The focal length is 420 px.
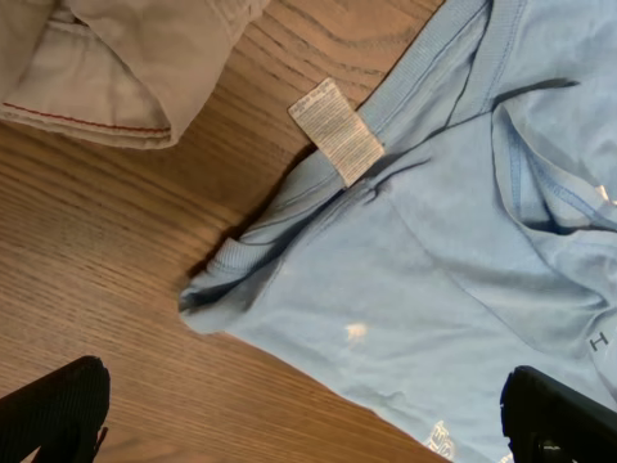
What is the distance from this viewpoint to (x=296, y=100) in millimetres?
200

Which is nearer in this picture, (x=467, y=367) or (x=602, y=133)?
(x=602, y=133)

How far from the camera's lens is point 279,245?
0.699 ft

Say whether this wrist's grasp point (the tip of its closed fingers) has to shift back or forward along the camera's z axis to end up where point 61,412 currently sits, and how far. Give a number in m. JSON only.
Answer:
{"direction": "back", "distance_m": 0.017}

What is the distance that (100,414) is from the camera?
93 mm

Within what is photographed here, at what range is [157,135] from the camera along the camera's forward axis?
0.146 m

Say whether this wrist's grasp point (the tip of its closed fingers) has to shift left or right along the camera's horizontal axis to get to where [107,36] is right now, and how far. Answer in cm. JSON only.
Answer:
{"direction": "left", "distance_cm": 5.9}

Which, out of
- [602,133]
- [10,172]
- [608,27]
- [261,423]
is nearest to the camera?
[10,172]

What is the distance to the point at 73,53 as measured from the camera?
0.132 m

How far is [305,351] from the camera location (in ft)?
0.841

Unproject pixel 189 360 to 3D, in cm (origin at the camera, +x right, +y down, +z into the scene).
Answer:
(-7.0, 7.6, 24.5)

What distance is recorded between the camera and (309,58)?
0.193 metres

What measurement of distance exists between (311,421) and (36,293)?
0.614ft

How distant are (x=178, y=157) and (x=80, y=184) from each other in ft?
0.153

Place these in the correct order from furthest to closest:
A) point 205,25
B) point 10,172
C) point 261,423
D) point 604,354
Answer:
1. point 604,354
2. point 261,423
3. point 10,172
4. point 205,25

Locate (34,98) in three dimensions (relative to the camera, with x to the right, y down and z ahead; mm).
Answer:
(-90, -43, 135)

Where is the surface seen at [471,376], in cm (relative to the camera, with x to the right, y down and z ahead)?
(11.5, 10.2, 29.4)

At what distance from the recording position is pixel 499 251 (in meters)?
0.251

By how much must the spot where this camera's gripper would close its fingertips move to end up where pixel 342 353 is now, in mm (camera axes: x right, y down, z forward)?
(22, 42, 167)

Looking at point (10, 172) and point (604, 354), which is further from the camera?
point (604, 354)

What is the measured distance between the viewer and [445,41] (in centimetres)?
20.2

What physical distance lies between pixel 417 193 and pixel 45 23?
0.577 feet

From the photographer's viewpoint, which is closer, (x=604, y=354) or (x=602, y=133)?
(x=602, y=133)

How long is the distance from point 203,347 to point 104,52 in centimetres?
16.7

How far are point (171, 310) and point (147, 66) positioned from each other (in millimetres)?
141

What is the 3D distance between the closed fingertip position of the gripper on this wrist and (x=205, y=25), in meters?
0.114

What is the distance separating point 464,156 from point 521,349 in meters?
0.153
